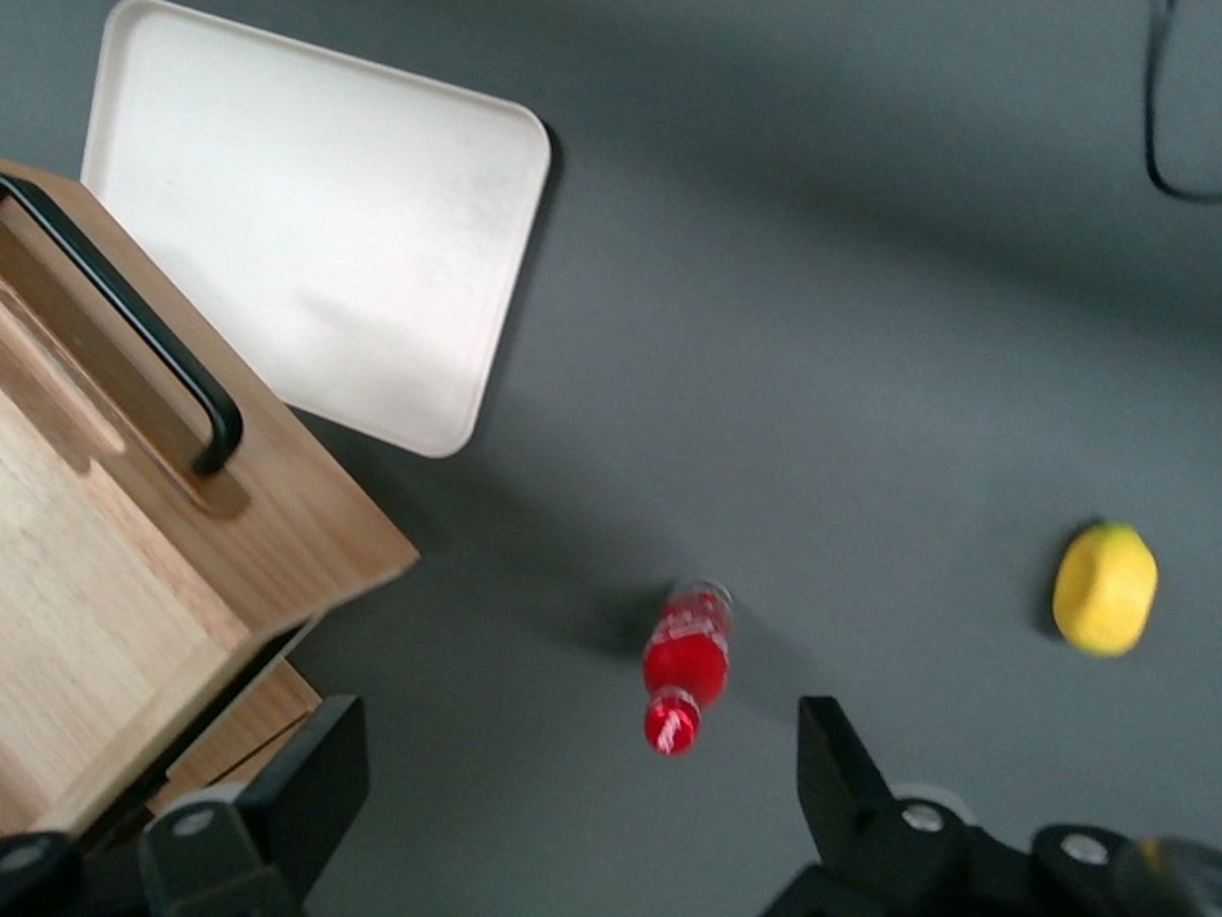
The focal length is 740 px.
The overall length of the lemon works out to 0.086 metres.
Measured in 3D, the distance from the red bottle at 690,644 to the handle at 35,201 is 0.390 metres.
Of the two, the red bottle and the handle, the farther is the red bottle.
The lemon lies at roughly 0.464 metres from the camera.
